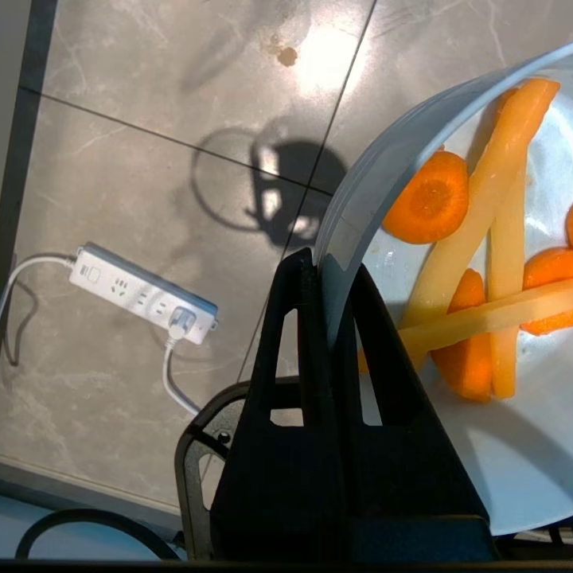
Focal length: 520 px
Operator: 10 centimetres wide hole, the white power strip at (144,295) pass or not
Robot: Yes.
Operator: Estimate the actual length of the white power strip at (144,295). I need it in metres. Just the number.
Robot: 0.214
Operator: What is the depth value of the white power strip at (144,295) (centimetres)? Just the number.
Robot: 73.9
